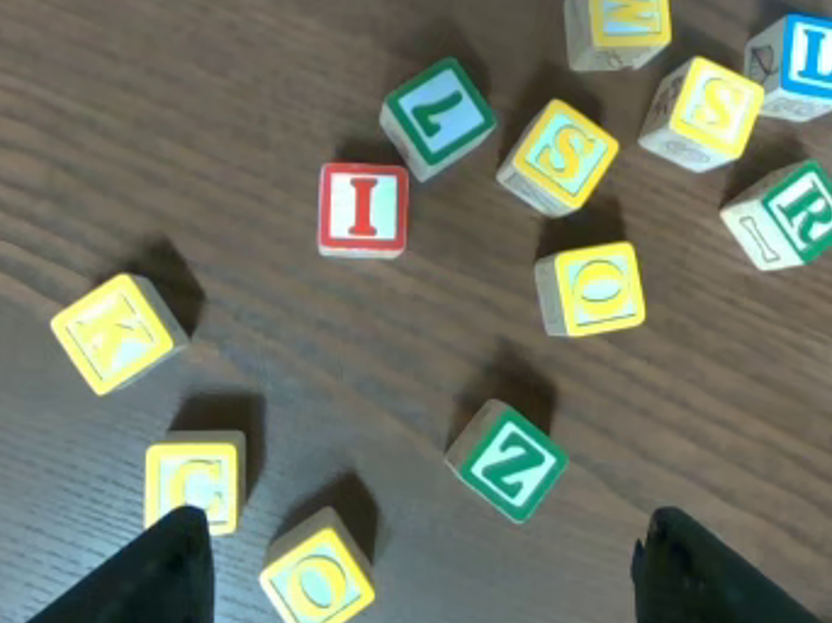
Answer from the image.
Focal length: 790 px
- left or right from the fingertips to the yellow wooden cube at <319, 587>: left
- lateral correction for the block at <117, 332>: left
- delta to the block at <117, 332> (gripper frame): left by 3.9 inches, down by 2.3 inches and forward by 6.1 inches
